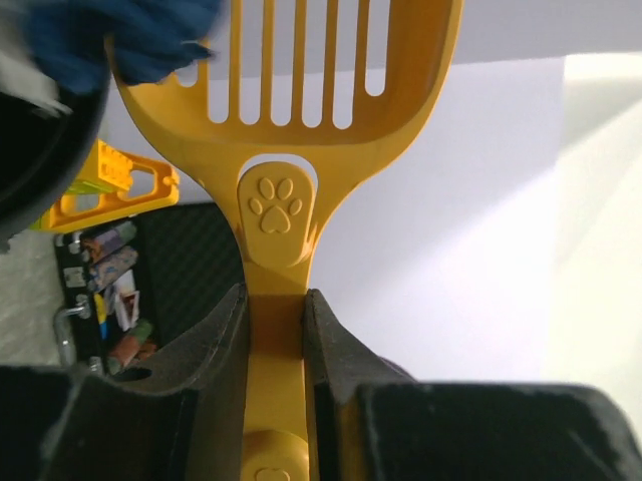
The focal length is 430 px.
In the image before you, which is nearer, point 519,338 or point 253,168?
point 253,168

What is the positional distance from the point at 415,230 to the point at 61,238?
624 millimetres

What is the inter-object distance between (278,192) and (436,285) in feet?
2.725

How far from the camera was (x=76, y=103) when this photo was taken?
6.09 inches

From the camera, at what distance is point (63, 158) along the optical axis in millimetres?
137

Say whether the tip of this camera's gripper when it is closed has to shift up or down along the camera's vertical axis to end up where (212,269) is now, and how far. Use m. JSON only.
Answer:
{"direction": "down", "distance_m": 0.037}

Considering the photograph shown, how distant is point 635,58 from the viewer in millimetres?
870

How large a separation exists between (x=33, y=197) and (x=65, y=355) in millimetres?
568

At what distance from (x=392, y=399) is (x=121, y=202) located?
42.4 cm

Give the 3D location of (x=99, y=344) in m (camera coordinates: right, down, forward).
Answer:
(-0.321, 0.151, 0.607)

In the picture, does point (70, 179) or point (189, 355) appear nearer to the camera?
point (189, 355)

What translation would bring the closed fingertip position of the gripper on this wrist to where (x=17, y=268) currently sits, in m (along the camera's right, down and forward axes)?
(-0.352, 0.015, 0.350)

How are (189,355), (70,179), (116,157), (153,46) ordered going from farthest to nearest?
(116,157) > (70,179) > (153,46) > (189,355)

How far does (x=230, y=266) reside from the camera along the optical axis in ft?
2.722

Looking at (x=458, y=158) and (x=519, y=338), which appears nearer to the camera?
(x=458, y=158)

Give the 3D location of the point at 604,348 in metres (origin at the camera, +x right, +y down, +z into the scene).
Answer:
(0.631, 0.241, 0.991)

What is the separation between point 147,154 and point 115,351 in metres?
0.377

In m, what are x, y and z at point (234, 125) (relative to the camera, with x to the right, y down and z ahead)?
(-0.026, -0.034, 0.129)

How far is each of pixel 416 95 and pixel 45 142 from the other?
0.120m

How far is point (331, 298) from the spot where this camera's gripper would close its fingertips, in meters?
0.742

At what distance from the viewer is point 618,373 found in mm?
1006

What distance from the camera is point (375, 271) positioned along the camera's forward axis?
2.899 feet

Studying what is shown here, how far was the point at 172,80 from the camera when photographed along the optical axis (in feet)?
0.431

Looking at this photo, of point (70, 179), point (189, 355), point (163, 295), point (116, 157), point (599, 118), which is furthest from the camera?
point (599, 118)

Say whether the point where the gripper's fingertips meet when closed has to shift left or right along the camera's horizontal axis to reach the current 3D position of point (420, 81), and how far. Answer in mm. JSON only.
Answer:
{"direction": "right", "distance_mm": 43}

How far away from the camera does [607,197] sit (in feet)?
3.027

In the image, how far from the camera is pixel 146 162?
1.348ft
